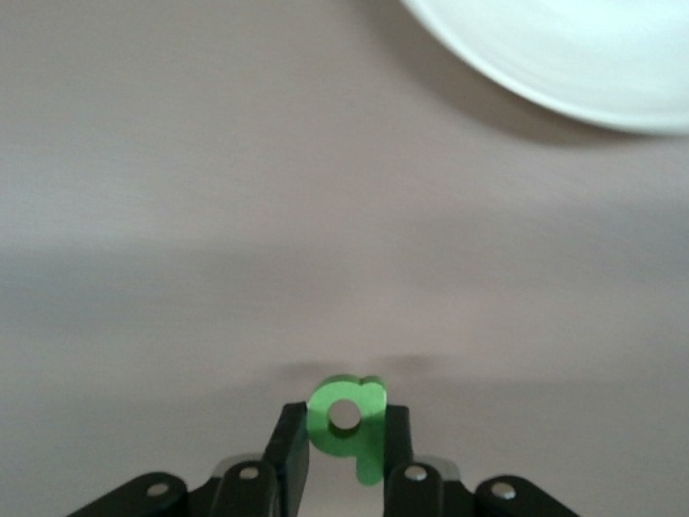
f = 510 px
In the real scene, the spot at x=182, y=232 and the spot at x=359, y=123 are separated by 8 cm, point to point.
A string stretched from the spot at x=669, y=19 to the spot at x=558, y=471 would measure 17 cm.
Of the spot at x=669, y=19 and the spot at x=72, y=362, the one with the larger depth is the spot at x=72, y=362.
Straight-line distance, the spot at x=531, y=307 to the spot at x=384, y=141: 8 cm.
